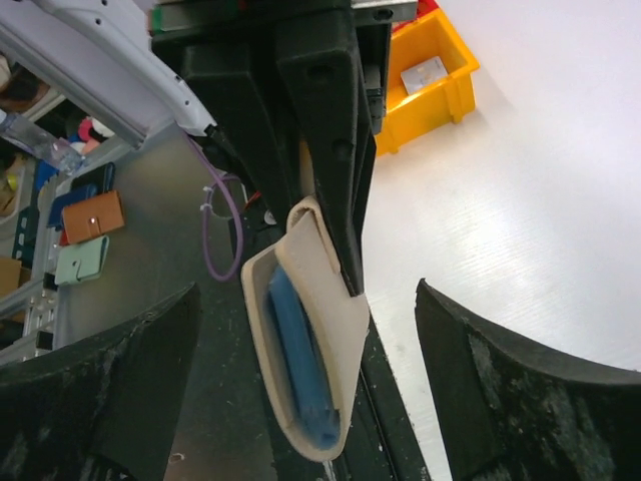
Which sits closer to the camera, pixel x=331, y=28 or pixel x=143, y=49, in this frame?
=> pixel x=331, y=28
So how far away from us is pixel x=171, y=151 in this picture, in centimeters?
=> 74.4
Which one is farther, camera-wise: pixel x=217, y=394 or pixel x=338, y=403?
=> pixel x=217, y=394
